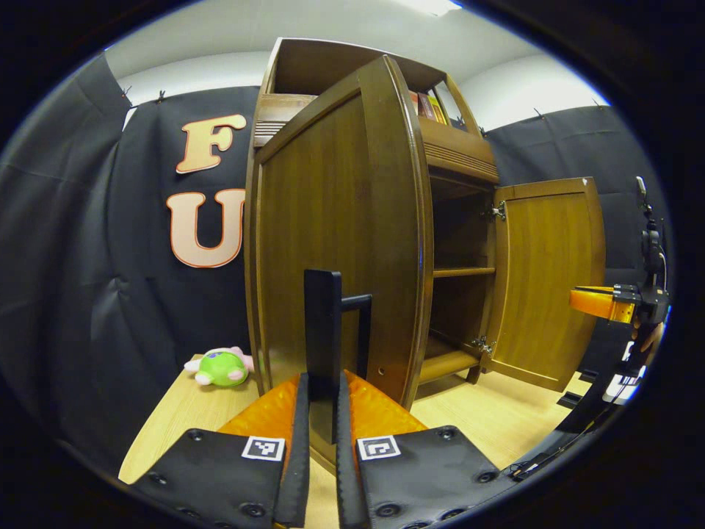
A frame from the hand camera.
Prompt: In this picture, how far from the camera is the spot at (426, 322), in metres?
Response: 0.131

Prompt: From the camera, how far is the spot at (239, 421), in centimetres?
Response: 7.2

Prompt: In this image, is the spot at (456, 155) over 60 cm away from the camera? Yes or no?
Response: No.

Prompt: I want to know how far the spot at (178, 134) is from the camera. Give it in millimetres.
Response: 635

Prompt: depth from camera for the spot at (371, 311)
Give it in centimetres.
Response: 15.6

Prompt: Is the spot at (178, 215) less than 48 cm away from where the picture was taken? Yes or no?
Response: No.

